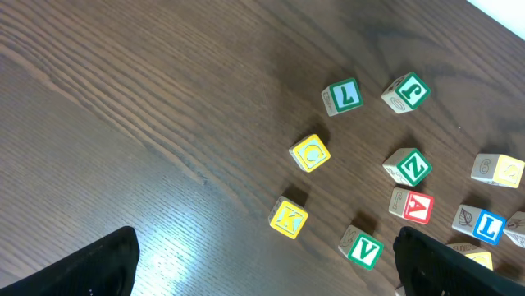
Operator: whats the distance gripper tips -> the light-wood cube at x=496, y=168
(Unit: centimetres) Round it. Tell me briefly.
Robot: My estimate: 31 cm.
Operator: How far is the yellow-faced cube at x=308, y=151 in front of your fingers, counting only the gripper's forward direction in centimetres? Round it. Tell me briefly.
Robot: That'd be 17 cm.
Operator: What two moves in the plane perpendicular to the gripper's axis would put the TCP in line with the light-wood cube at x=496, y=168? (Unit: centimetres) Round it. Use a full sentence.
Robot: It's 25 cm to the right and 7 cm down in the gripper's frame.
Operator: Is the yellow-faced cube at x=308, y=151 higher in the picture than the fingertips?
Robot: Yes.
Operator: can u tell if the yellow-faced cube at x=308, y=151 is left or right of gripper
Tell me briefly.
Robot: Right, as far as I can tell.
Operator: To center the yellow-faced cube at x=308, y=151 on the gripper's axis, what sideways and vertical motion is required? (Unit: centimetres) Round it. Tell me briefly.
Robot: Go 5 cm to the right and 5 cm down.
